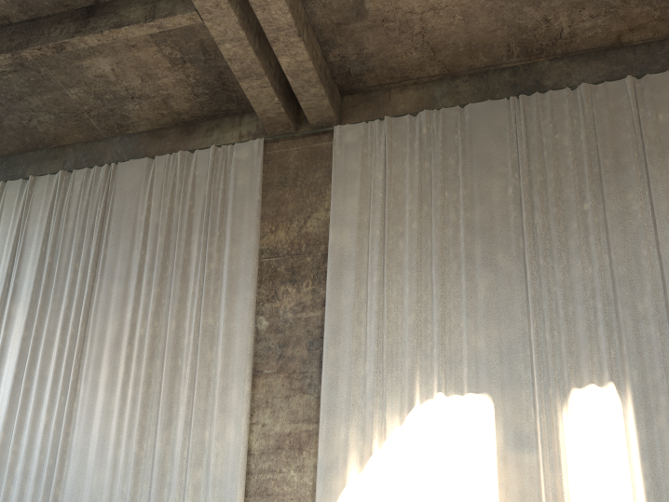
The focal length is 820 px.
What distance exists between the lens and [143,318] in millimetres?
11407

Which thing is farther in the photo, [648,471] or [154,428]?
[154,428]

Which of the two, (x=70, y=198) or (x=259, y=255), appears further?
(x=70, y=198)

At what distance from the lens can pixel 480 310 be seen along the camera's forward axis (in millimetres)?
10012

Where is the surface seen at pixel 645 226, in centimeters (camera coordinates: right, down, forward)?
(371, -28, 993)

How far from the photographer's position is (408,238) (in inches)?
424

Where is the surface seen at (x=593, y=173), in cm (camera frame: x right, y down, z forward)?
(326, -96, 1055)

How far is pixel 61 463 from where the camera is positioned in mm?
10618

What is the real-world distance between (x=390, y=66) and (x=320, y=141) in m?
1.46

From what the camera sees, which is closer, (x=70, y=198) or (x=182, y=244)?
(x=182, y=244)

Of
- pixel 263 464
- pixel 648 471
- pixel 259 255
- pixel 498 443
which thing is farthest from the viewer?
pixel 259 255

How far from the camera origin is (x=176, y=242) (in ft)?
39.2

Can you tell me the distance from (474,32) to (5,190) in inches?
307

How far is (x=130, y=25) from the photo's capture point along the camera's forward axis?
10691mm

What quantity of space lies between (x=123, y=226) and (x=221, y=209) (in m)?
1.60

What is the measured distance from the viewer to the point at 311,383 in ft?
34.0

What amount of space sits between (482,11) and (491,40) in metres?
0.55

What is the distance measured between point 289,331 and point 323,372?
0.90 m

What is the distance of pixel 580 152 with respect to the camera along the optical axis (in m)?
10.7

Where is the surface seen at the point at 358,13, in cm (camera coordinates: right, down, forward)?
(31, -312, 1115)

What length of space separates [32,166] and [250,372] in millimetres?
5919

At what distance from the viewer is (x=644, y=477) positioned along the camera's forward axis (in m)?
8.51

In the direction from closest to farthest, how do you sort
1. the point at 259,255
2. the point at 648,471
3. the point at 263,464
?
the point at 648,471, the point at 263,464, the point at 259,255
